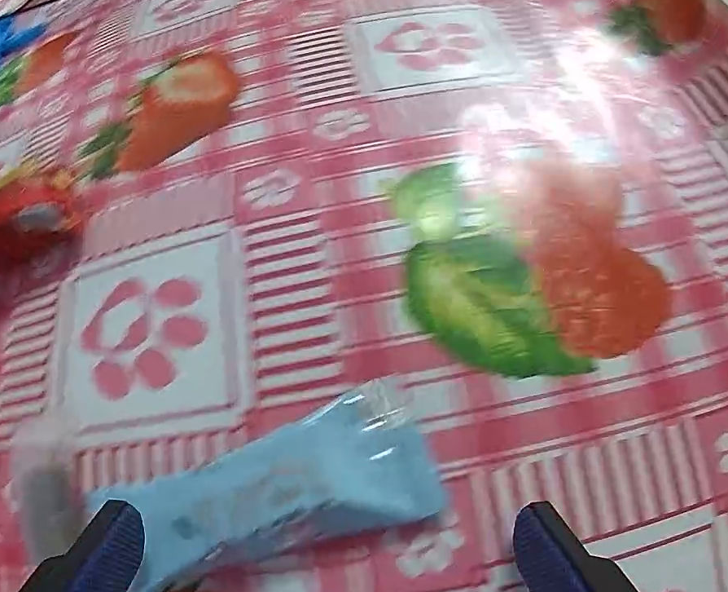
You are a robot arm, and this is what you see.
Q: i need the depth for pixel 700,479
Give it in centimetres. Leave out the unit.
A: 10.9
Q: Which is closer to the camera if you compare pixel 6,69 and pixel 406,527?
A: pixel 406,527
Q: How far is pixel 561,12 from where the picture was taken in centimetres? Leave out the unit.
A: 20.9
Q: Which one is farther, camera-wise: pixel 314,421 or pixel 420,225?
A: pixel 420,225
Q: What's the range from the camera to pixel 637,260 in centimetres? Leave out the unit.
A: 14.3
